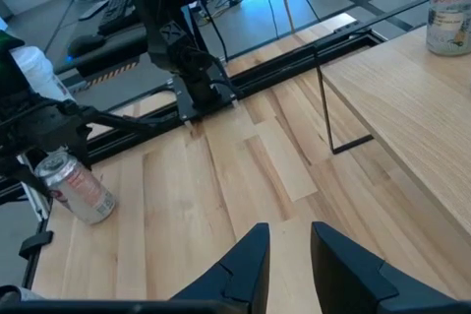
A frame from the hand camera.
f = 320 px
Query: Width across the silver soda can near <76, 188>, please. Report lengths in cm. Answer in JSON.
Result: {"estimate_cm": 6}
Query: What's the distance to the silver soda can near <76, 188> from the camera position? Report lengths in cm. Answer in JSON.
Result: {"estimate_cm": 50}
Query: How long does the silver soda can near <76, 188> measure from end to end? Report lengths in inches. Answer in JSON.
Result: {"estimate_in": 5}
